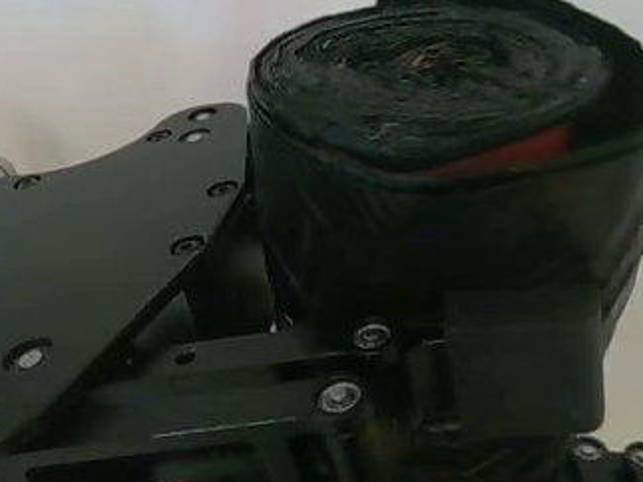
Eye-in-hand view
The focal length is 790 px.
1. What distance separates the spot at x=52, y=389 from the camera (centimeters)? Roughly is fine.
It's roughly 9 centimeters from the lens.
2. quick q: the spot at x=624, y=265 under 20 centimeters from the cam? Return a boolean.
true
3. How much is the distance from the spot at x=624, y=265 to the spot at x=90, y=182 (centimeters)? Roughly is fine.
Best guess: 9 centimeters.
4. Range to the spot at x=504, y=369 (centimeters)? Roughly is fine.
About 10 centimeters.
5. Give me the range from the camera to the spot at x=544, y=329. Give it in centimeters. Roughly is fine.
9 centimeters from the camera.
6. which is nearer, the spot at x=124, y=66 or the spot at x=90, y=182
The spot at x=90, y=182 is the nearer one.
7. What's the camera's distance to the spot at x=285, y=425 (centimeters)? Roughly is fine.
8 centimeters or so.
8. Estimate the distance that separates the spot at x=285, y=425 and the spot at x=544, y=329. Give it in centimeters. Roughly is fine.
Around 3 centimeters.
